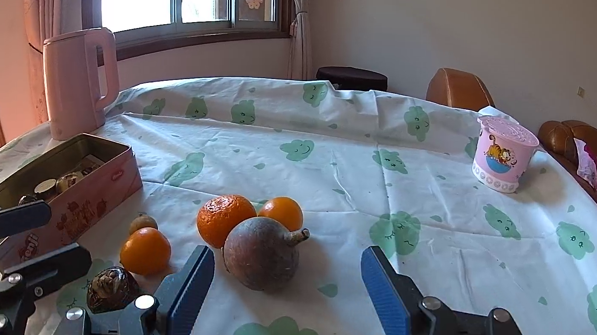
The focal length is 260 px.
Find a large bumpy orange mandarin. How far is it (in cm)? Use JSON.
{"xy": [225, 218], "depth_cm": 18.0}
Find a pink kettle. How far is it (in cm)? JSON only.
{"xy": [78, 86], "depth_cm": 36.2}
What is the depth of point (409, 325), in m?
0.064
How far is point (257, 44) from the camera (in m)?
1.851
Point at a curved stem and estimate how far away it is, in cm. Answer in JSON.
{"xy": [299, 236], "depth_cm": 14.7}
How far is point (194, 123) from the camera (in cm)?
41.9
